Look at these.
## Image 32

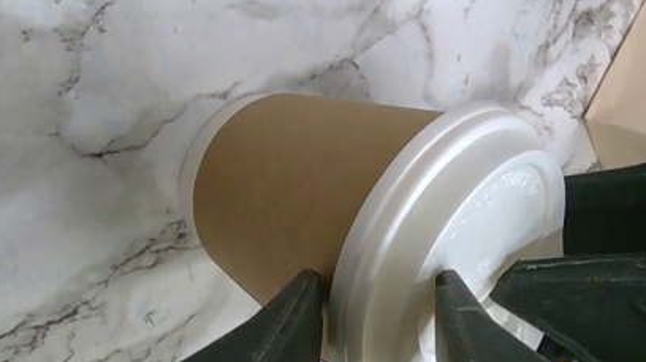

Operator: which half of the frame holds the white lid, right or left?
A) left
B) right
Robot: B
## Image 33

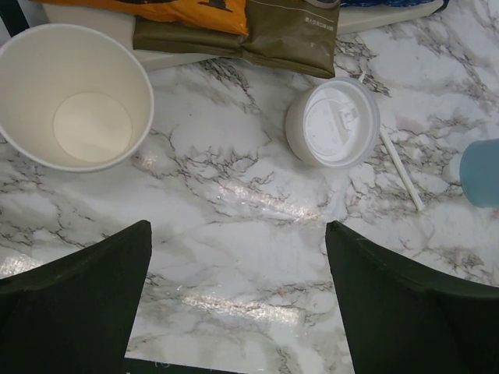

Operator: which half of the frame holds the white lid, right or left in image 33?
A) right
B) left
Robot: A
